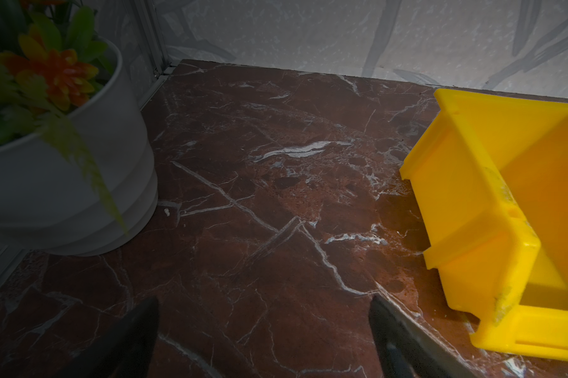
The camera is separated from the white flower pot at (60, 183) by four inches.
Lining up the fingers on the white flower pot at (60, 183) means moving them four inches to the left and two inches up.
